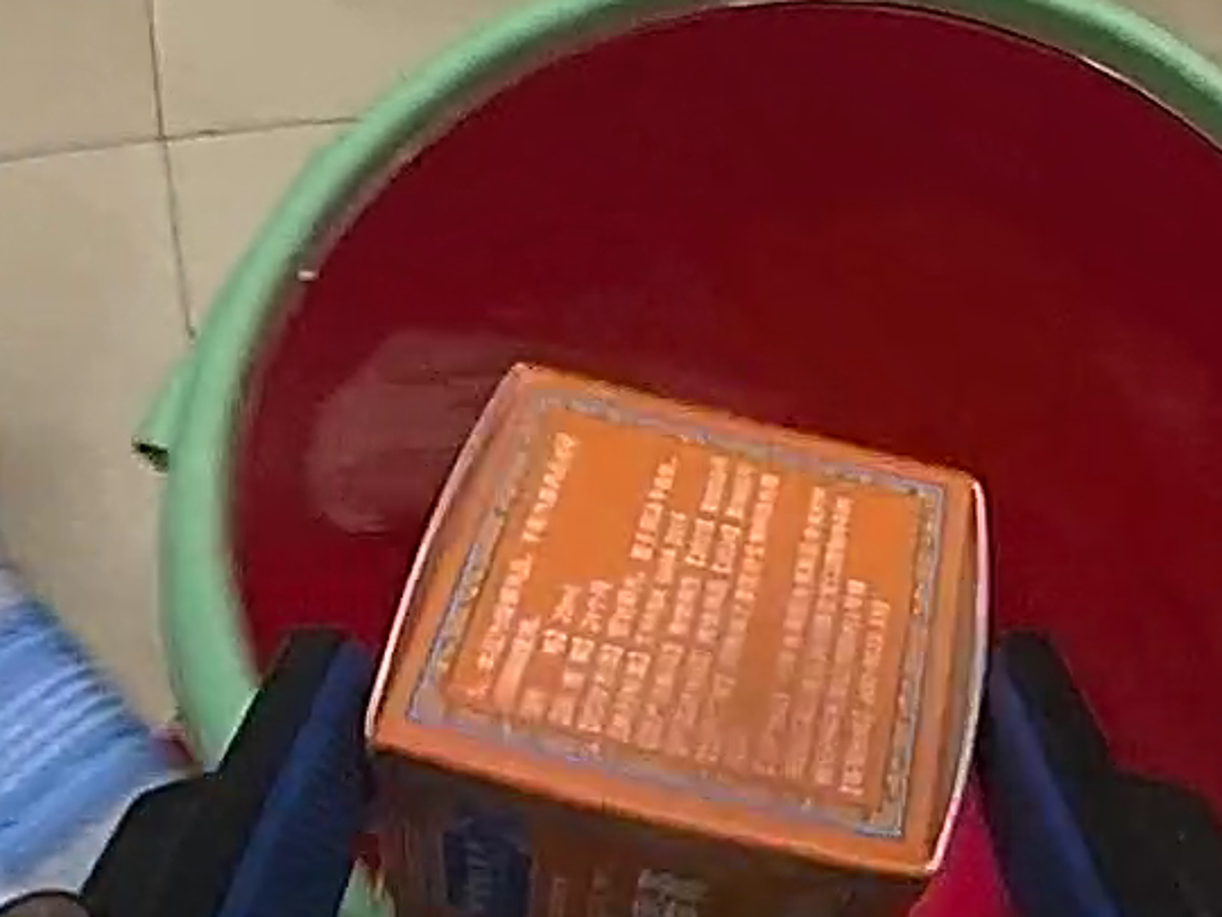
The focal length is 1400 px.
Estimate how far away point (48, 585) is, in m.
0.70
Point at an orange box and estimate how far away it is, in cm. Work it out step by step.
Position in the image: (686, 671)
Edges: (389, 636), (962, 782)
Apparent size = √((962 - 389)² + (782 - 636)²) = 591 px
Real size ≈ 4.9 cm
Depth = focal length × real size / apparent size = 1400 × 4.9 / 591 = 11.6 cm
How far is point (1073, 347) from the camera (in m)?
0.34
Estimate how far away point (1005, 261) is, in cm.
33.1
